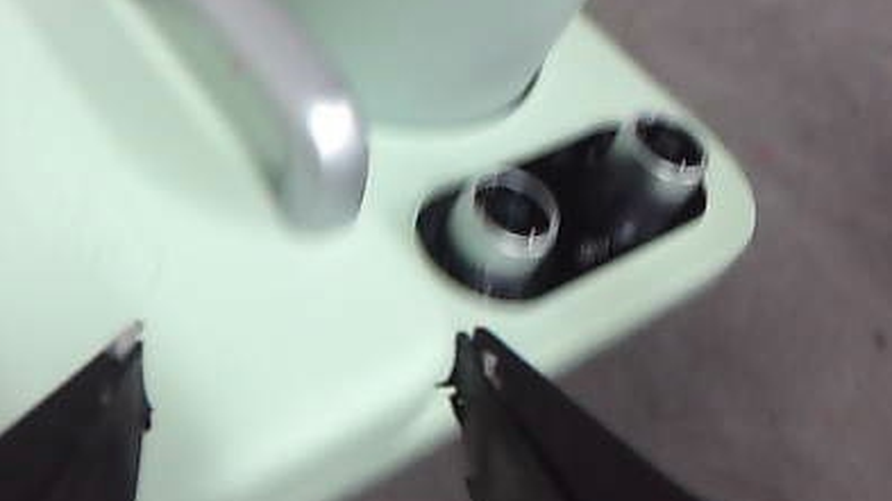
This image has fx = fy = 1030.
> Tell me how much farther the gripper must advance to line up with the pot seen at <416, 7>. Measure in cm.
21.6 cm
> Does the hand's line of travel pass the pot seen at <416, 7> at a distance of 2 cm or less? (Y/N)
N
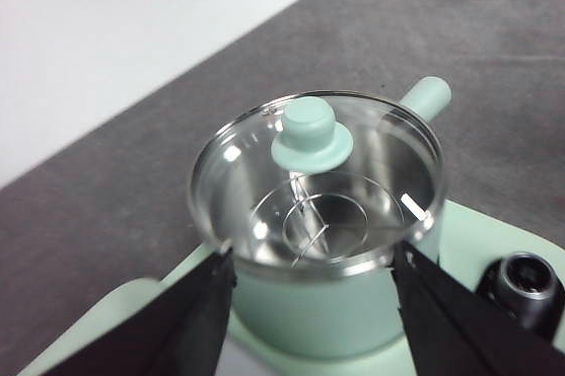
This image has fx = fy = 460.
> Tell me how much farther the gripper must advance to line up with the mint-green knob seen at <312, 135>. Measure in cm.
13.6 cm
